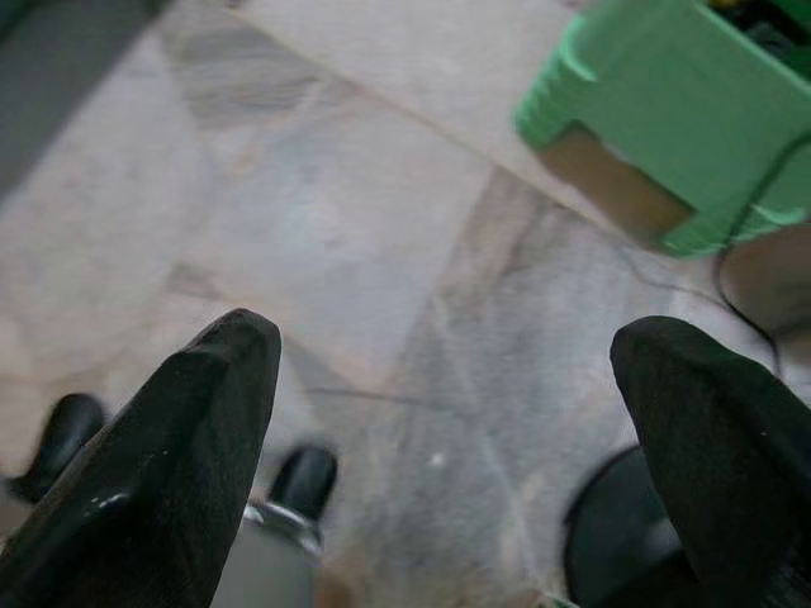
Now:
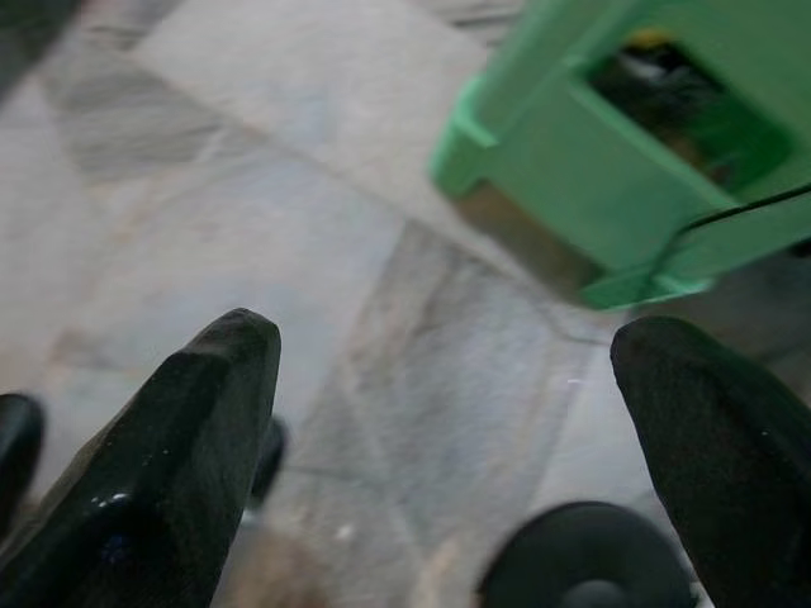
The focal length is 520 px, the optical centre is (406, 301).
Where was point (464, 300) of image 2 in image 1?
[548, 245]
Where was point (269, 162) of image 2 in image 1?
[364, 111]
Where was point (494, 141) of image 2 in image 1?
[594, 77]
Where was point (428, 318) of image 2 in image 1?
[515, 260]
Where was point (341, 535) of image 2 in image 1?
[434, 462]
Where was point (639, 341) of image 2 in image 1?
on the gripper
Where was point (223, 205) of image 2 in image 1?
[322, 150]
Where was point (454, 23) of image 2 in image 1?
out of view
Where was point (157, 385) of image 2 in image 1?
on the gripper
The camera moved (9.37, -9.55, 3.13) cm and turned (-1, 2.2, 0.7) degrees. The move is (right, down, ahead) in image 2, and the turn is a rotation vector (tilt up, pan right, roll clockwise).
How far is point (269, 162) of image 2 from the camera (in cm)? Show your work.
Same point in image 1: (364, 111)
Lens distortion: small
Corrected for the turn = (364, 111) rotated by (1, -2.2, -0.7) degrees = (341, 101)
Parallax in x = 341 - 269 = 72 px
Pixels from centre = 341 - 406 = -65 px
Depth = (focal length · move right - pixels from centre · move ahead) / parallax = (520 · 9.37 - (-65) · 3.13) / 72 = (4872.4 - (-203.45)) / 72 = 5075.85 / 72 = 70.5 cm
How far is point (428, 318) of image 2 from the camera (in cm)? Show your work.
Same point in image 1: (515, 260)
Lens distortion: small
Corrected for the turn = (515, 260) rotated by (1, -2.2, -0.7) degrees = (494, 250)
Parallax in y = 250 - 318 = -68 px
Pixels from centre = 250 - 301 = -51 px
Depth = (focal length · move down - pixels from centre · move ahead) / parallax = (520 · (-9.55) - (-51) · 3.13) / (-68) = (-4966 - (-159.63)) / (-68) = -4806.37 / (-68) = 70.7 cm
